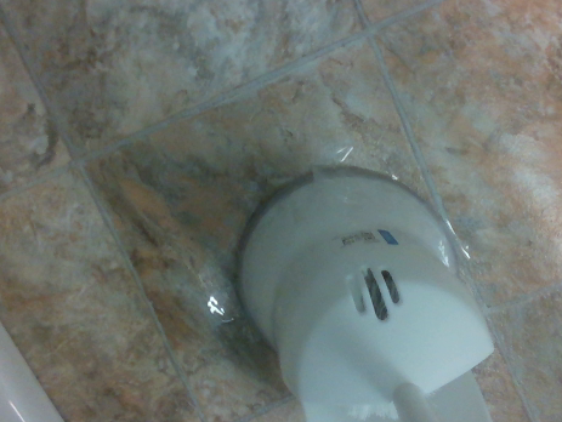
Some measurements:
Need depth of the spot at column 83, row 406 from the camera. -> Approximately 40.0 cm.
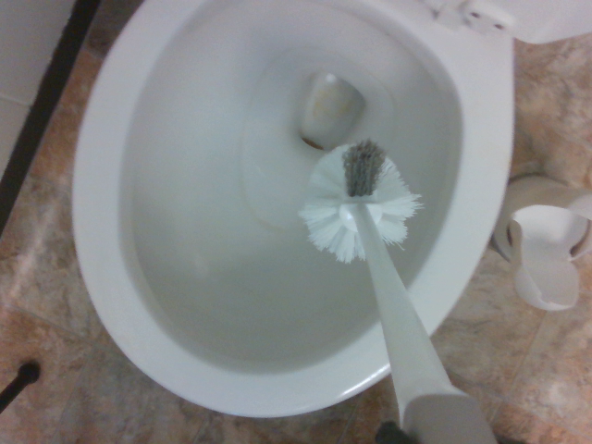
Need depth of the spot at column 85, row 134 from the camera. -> Approximately 46.4 cm.
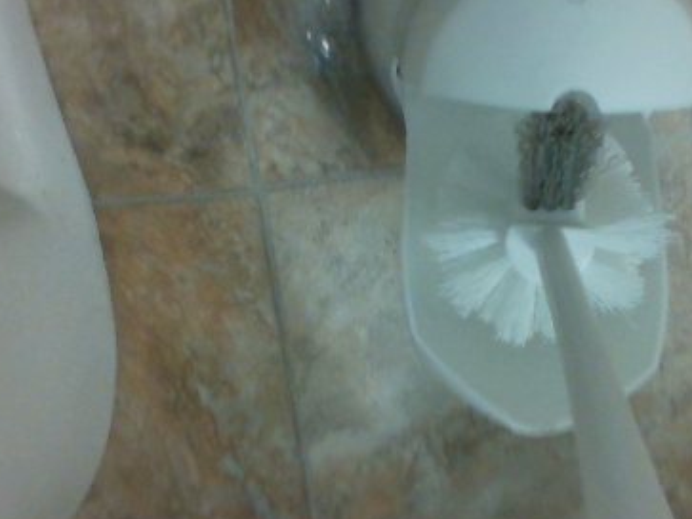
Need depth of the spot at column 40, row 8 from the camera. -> Approximately 43.4 cm.
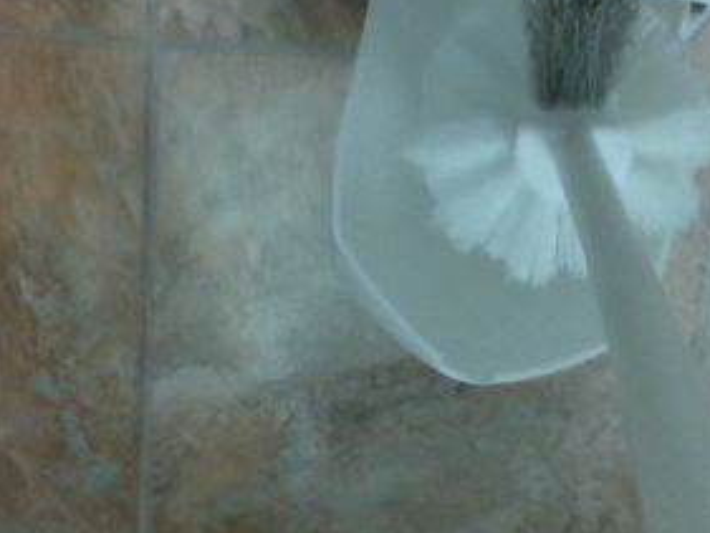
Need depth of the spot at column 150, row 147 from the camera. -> Approximately 51.9 cm.
